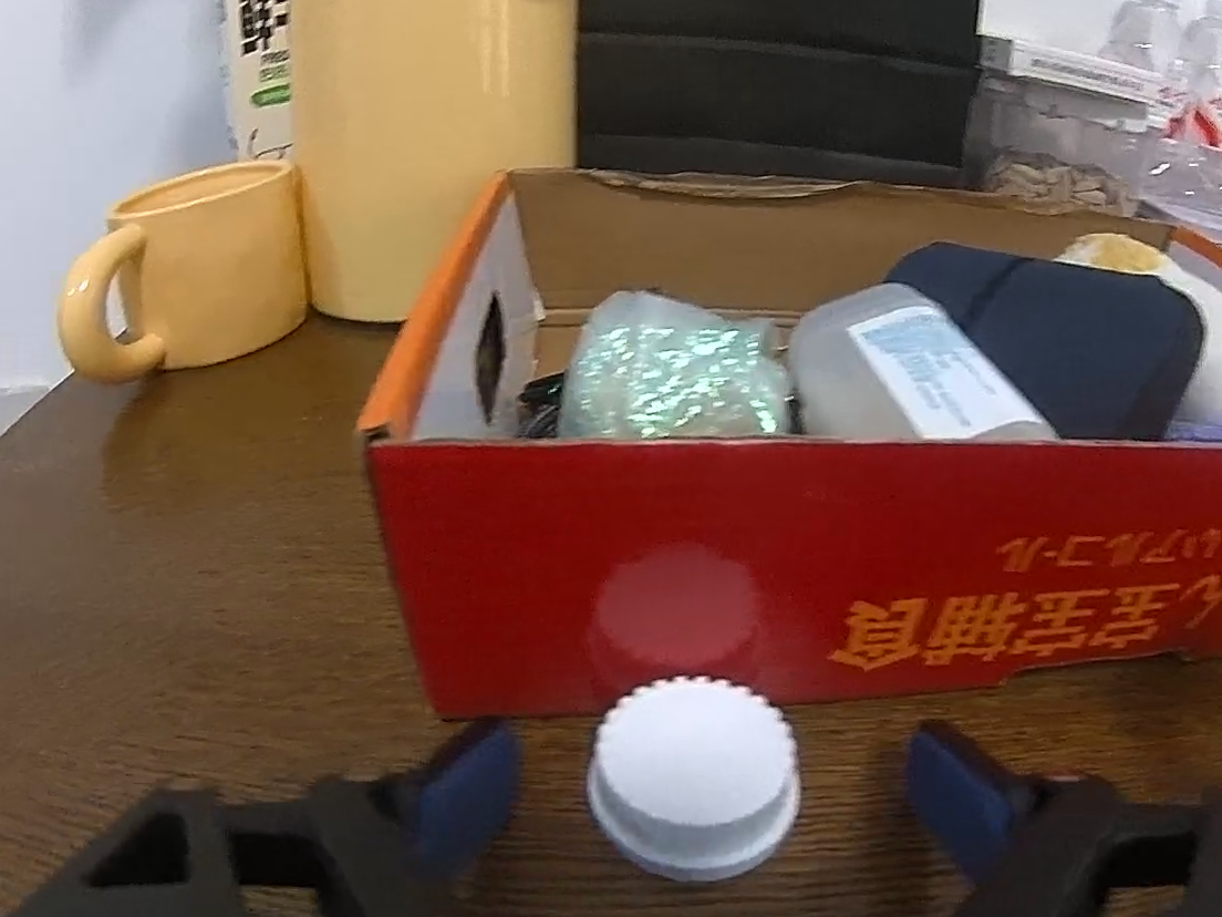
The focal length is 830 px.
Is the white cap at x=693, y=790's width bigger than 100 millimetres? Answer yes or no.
No.
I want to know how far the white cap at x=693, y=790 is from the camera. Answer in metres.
0.145
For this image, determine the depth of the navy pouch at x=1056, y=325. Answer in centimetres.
21.7
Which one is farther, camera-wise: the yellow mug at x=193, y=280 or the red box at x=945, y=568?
yellow mug
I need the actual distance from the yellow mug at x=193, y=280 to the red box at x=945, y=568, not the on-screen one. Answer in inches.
12.9
